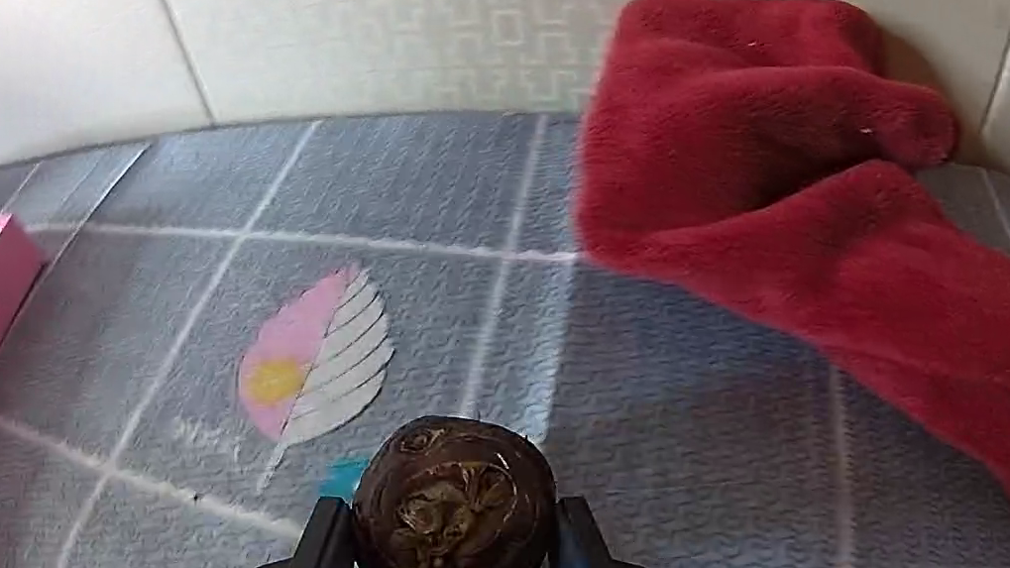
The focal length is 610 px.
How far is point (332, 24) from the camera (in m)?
0.240
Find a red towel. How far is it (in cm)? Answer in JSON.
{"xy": [746, 148], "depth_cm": 13.7}
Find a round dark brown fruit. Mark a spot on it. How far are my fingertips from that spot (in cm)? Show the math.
Where the fingertips would meet: pixel (455, 517), depth ≈ 12.9 cm
Round dark brown fruit: pixel (454, 506), depth ≈ 10.7 cm
Forward = object depth - fingertip depth = 10.7 - 12.9 = -2.2 cm
Right of the fingertips ≈ 0.0 cm
Down from the fingertips ≈ -0.9 cm
Distance = sqrt(forward^2 + right^2 + down^2) = sqrt((-2.2)^2 + 0.0^2 + (-0.9)^2) = 2.4 cm
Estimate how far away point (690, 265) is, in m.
0.146
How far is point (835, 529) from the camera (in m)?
0.124
